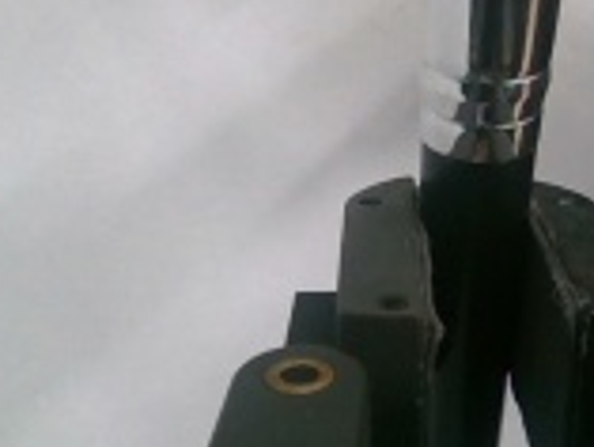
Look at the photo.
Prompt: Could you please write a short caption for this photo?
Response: A dark gripper around a black and silver rod-like object.

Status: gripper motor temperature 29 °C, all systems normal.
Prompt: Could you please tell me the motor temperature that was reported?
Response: The reported motor temperature is 29 °C.

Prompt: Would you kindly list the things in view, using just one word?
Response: Gripper

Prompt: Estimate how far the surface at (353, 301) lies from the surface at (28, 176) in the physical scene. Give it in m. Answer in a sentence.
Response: The real-world distance between the surface at (28, 176) and the surface at (353, 301) is approximately 0.123 m.

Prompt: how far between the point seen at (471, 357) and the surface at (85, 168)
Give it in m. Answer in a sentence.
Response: A straight line from the point seen at (471, 357) to the surface at (85, 168) would be 0.120 m long.

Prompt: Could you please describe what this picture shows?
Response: Dark gripper jaws are around an upright black rod-like object with a shiny silver metal section, against a plain pale background.

